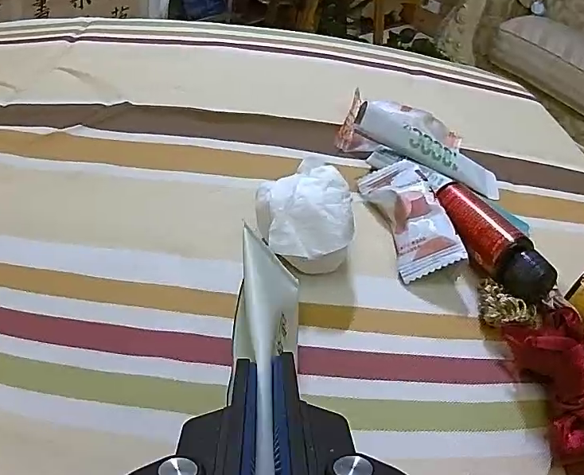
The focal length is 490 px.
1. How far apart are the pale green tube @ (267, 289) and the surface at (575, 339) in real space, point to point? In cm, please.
11.8
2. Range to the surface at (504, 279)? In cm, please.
19.0
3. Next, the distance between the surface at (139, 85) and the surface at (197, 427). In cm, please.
26.4
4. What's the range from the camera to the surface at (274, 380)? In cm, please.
10.7
